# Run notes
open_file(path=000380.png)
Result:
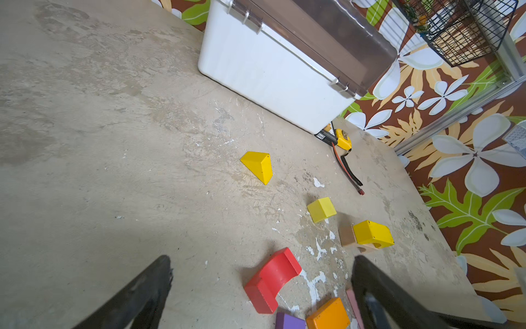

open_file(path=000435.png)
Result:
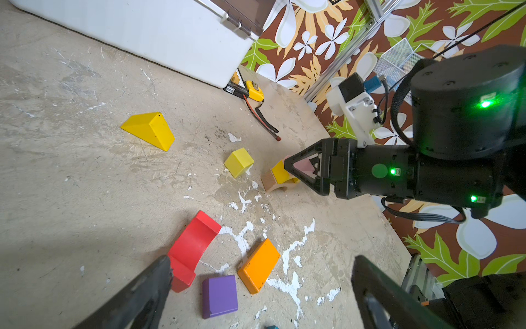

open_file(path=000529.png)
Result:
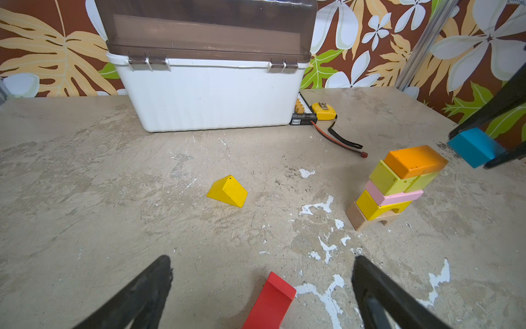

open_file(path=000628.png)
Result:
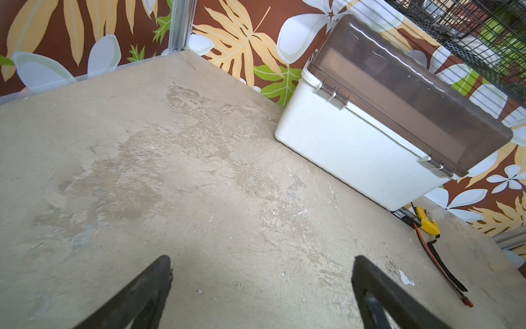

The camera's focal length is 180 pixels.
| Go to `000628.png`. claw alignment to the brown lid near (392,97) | right: 20.9 cm, up: 4.3 cm |
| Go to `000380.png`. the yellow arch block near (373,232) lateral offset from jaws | right: 17.6 cm |
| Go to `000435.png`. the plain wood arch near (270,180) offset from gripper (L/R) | right: 1.8 cm |
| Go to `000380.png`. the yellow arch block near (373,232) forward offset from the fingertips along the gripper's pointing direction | 14.8 cm |
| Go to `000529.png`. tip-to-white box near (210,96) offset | left: 8.9 cm, up: 3.7 cm, forward: 29.1 cm |
